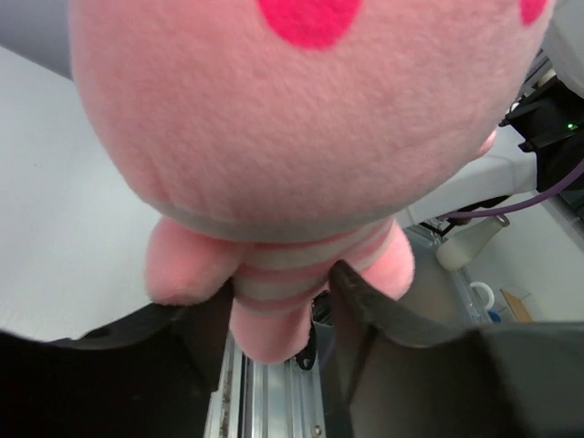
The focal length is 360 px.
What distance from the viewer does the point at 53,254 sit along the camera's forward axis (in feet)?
1.131

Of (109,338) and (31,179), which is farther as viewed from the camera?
(31,179)

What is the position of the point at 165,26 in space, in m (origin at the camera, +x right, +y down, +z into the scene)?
(-0.019, -0.029, 0.053)

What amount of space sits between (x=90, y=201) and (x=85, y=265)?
3.58 inches

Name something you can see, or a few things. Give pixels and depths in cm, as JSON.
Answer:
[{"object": "striped torso", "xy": [283, 274], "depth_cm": 12.4}]

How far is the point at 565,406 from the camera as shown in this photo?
0.095 feet

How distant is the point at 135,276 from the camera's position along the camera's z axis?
1.244 feet

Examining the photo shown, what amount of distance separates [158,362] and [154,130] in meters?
0.043

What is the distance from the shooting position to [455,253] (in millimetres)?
789

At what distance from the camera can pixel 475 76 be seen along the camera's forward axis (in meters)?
0.063

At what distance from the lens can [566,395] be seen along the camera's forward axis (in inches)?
1.16

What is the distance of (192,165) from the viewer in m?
0.065

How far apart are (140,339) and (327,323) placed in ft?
1.487

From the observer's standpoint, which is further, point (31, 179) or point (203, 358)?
point (31, 179)

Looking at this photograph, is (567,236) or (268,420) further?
(567,236)

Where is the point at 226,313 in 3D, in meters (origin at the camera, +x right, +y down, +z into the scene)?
(-0.024, 0.032, 0.127)

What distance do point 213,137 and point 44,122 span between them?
1.657 feet

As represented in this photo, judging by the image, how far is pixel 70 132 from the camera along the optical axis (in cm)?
46.2
